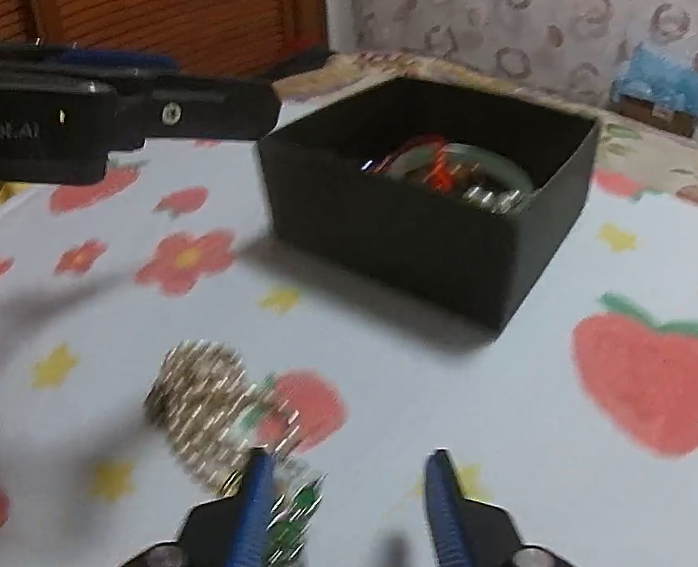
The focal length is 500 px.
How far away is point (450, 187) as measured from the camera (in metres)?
0.23

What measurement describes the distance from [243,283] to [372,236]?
0.07 m

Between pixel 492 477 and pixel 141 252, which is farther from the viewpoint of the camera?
pixel 141 252

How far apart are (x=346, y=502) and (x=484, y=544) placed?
0.07m

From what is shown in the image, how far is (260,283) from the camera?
9.03 inches

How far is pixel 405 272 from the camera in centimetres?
20.6

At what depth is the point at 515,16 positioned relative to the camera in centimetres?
175.3

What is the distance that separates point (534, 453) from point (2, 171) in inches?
6.71

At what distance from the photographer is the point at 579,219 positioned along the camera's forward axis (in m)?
0.26

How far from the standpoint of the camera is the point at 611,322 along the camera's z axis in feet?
0.64

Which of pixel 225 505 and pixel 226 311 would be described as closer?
pixel 225 505

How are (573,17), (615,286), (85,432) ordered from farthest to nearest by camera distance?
1. (573,17)
2. (615,286)
3. (85,432)

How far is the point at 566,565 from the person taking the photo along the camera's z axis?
2.63 inches

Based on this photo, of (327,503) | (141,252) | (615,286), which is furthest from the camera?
(141,252)

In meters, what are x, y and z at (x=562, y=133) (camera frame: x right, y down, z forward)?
(0.113, -0.083, 0.242)

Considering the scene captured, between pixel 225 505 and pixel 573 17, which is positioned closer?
pixel 225 505

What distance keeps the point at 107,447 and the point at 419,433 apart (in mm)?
114

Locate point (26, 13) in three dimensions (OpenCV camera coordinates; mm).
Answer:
(-586, -521, 678)

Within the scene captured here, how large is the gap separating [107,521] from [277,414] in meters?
0.07

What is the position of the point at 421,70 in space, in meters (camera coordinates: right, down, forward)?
(0.201, -0.603, 1.305)

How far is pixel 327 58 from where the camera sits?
4.305ft

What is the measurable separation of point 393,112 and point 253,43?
106.7 centimetres

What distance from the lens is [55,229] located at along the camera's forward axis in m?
0.30
